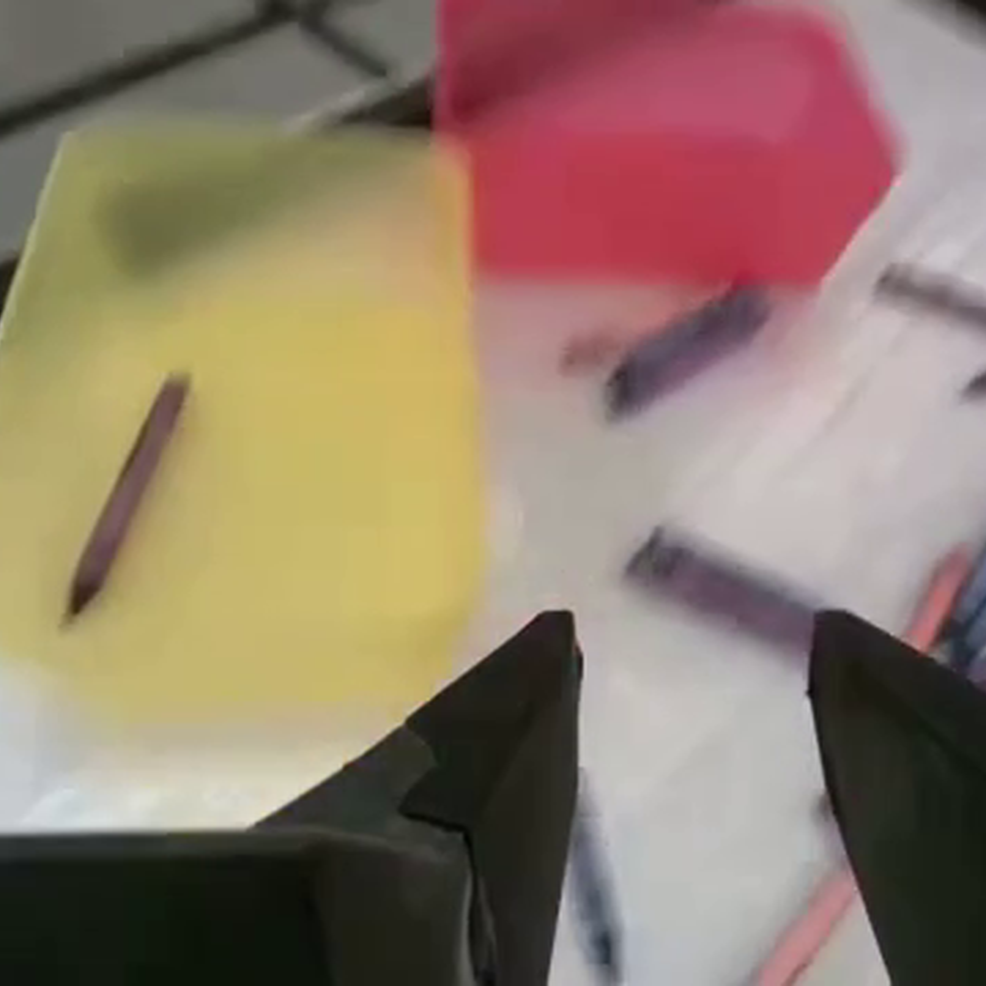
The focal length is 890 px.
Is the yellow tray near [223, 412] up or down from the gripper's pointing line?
down
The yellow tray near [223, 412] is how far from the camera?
approximately 31.6 centimetres
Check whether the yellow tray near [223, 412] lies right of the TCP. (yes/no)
no
